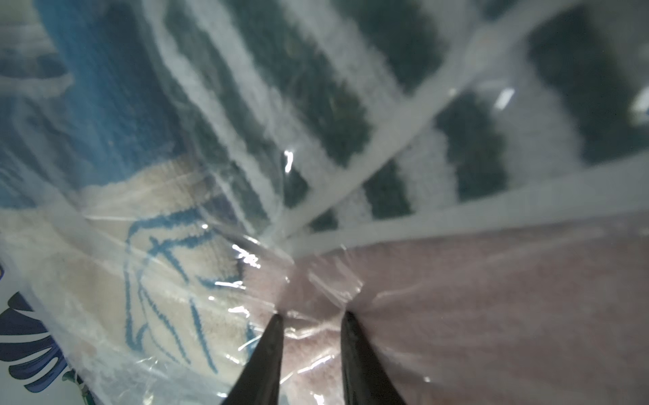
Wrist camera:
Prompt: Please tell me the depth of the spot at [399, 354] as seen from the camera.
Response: About 9.0 cm from the camera.

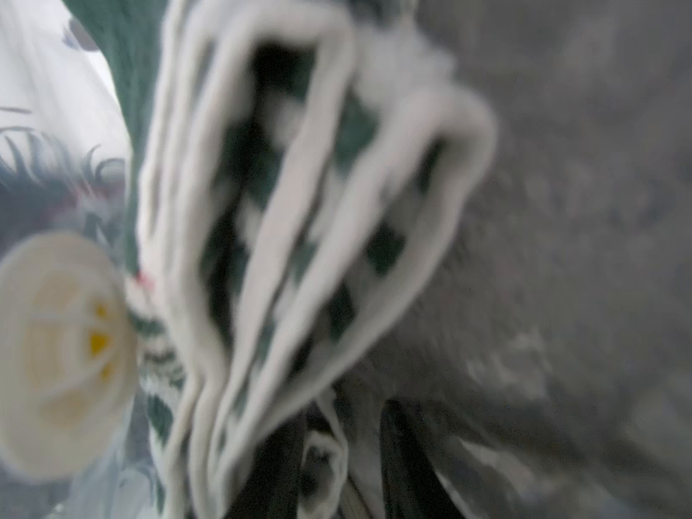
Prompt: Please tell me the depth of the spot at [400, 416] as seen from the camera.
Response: About 8.6 cm from the camera.

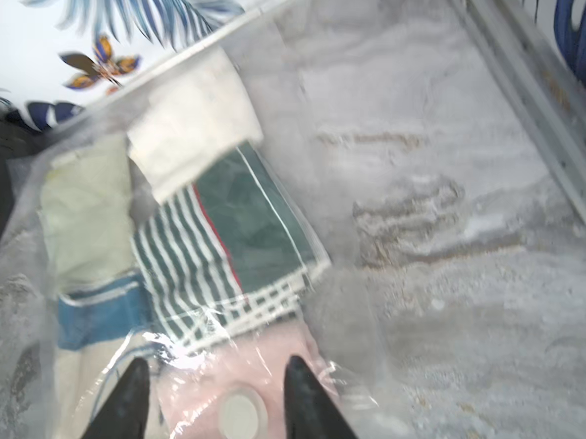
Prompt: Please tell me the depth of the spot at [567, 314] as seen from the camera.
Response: About 35.4 cm from the camera.

